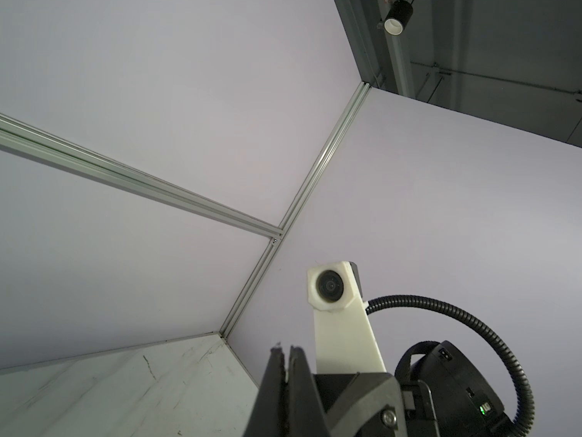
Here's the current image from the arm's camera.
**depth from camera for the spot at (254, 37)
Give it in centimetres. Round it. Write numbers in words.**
Fifty-one centimetres.

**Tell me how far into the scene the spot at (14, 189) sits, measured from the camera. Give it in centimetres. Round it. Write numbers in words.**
Thirty-seven centimetres.

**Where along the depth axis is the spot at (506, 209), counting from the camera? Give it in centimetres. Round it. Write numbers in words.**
Sixty-three centimetres.

